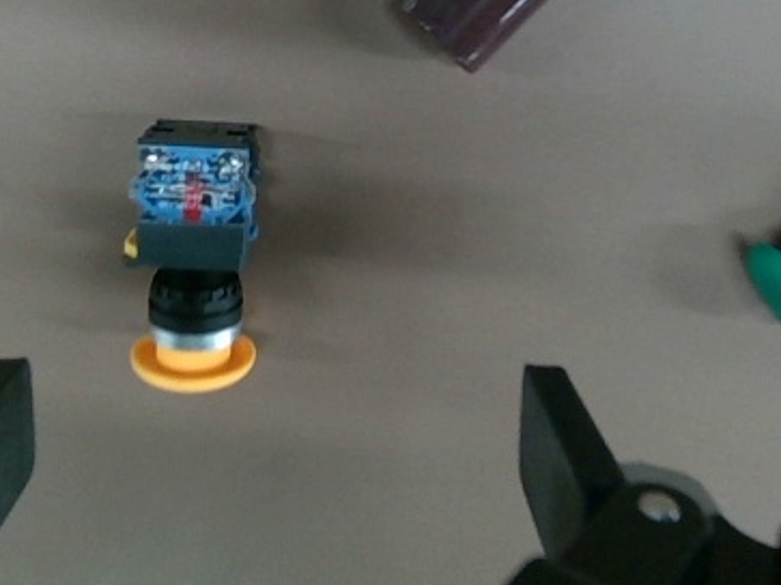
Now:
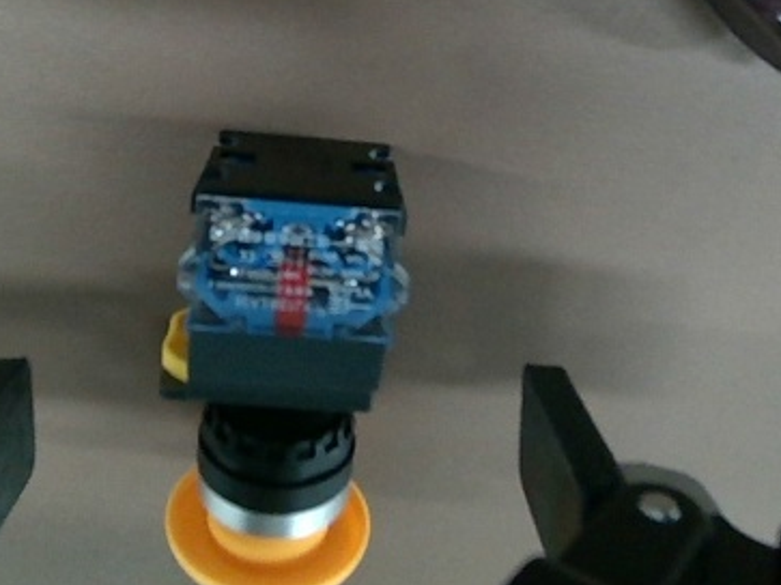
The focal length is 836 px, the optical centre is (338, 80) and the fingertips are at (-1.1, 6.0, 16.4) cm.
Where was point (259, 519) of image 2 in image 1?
[181, 338]
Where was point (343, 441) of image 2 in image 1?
[232, 293]
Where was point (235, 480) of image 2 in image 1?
[166, 316]
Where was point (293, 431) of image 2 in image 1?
[200, 285]
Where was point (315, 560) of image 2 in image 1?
[218, 369]
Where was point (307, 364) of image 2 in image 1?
[204, 241]
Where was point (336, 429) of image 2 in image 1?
[228, 284]
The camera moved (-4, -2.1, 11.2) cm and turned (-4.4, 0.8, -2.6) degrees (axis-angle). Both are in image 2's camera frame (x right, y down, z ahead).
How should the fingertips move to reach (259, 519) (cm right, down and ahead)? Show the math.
Same point in image 1: (181, 338)
Lens distortion: small
Without the rotation = (181, 338) rotated by (4.4, -0.8, 2.6) degrees = (162, 262)
Parallax in y = 262 - 519 = -257 px
Pixels from centre = 262 - 80 = 182 px
Depth = (focal length * move down - pixels from centre * move ahead) / parallax = (836 * (-2.1) - 182 * 11.2) / (-257) = (-1755.6 - 2038.4) / (-257) = -3794 / (-257) = 14.8 cm
Right of the camera = (x - centre x) * depth / focal length = (259 - 338) * 14.8 / 836 = -1.4 cm
Down from the camera = (y - centre y) * depth / focal length = (519 - 80) * 14.8 / 836 = 7.8 cm
Offset = (right, down, depth) - fingertips = (-1.4, 7.8, 14.8) - (-1.1, 6.0, 16.4) = (-0.3, 1.8, -1.6) cm
Would closing now pinch that exact spot? maybe
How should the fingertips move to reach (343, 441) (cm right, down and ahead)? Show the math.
Same point in image 1: (232, 293)
Lens distortion: small
Without the rotation = (232, 293) rotated by (4.4, -0.8, 2.6) degrees = (214, 221)
Parallax in y = 221 - 441 = -220 px
Pixels from centre = 221 - 80 = 141 px
Depth = (focal length * move down - pixels from centre * move ahead) / parallax = (836 * (-2.1) - 141 * 11.2) / (-220) = (-1755.6 - 1579.2) / (-220) = -3334.8 / (-220) = 15.2 cm
Right of the camera = (x - centre x) * depth / focal length = (343 - 338) * 15.2 / 836 = 0.1 cm
Down from the camera = (y - centre y) * depth / focal length = (441 - 80) * 15.2 / 836 = 6.6 cm
Offset = (right, down, depth) - fingertips = (0.1, 6.6, 15.2) - (-1.1, 6.0, 16.4) = (1.2, 0.6, -1.2) cm
Would closing now pinch that exact spot? yes
